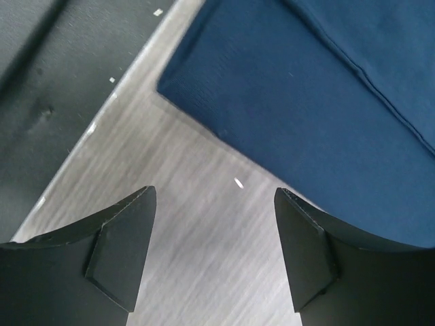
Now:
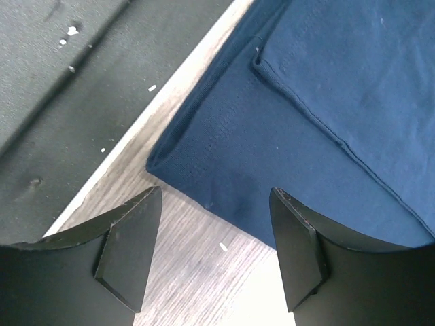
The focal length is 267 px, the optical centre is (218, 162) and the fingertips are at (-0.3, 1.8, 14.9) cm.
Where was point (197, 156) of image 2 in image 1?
[207, 79]
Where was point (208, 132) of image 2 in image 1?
[217, 50]
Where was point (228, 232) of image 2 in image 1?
[243, 167]
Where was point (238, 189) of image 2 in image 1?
[251, 118]
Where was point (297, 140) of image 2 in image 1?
[311, 66]
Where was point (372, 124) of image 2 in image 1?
[392, 52]
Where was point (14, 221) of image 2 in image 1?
[30, 153]
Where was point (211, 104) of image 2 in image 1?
[220, 20]
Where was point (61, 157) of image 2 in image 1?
[70, 87]
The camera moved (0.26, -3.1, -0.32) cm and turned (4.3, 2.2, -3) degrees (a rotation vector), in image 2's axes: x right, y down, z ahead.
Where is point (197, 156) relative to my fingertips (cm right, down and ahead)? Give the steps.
In image 1: (207, 79)
Lens distortion: small
Corrected for the turn = (207, 79) rotated by (-4.3, -2.2, 3) degrees = (201, 100)
Parallax in y = 100 - 156 = -56 px
Pixels from centre = 100 - 162 = -62 px
Depth = (focal length × move down - pixels from centre × move ahead) / parallax = (267 × (-3.1) - (-62) × (-0.32)) / (-56) = (-827.7 - 19.84) / (-56) = -847.54 / (-56) = 15.1 cm
Right of the camera = (x - centre x) × depth / focal length = (197 - 218) × 15.1 / 267 = -1.2 cm
Down from the camera = (y - centre y) × depth / focal length = (156 - 162) × 15.1 / 267 = -0.3 cm
From the fingertips = (right, down, depth) - fingertips = (-1.2, -0.3, 15.1) - (-0.3, 1.8, 14.9) = (-0.9, -2.1, 0.2) cm
Would closing now pinch that exact spot? no
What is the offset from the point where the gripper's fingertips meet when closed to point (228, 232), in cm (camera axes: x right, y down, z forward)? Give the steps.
In image 1: (243, 167)
Lens distortion: small
Corrected for the turn = (243, 167) rotated by (-4.3, -2.2, 3) degrees = (232, 188)
Parallax in y = 188 - 232 = -44 px
Pixels from centre = 188 - 162 = 26 px
Depth = (focal length × move down - pixels from centre × move ahead) / parallax = (267 × (-3.1) - 26 × (-0.32)) / (-44) = (-827.7 - (-8.32)) / (-44) = -819.38 / (-44) = 18.6 cm
Right of the camera = (x - centre x) × depth / focal length = (228 - 218) × 18.6 / 267 = 0.7 cm
Down from the camera = (y - centre y) × depth / focal length = (232 - 162) × 18.6 / 267 = 4.9 cm
From the fingertips = (right, down, depth) - fingertips = (0.7, 4.9, 18.6) - (-0.3, 1.8, 14.9) = (1.0, 3.1, 3.7) cm
Would closing now pinch that exact spot? no
